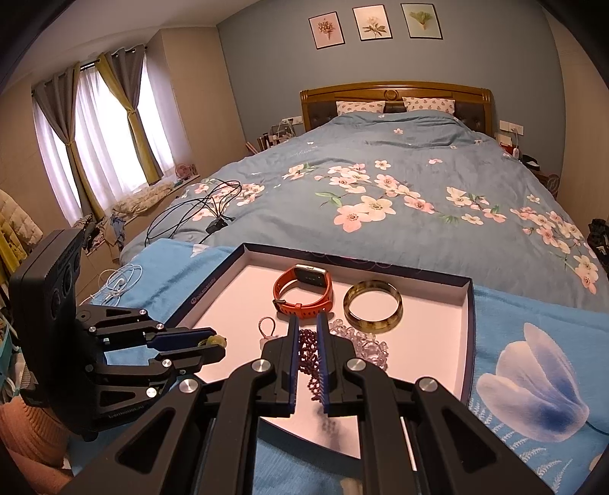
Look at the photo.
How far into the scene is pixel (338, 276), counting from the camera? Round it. The depth is 27 centimetres.
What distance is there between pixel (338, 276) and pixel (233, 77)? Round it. I get 304 centimetres.
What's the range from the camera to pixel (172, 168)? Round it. Depth: 226 centimetres.
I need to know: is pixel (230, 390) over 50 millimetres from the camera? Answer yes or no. yes
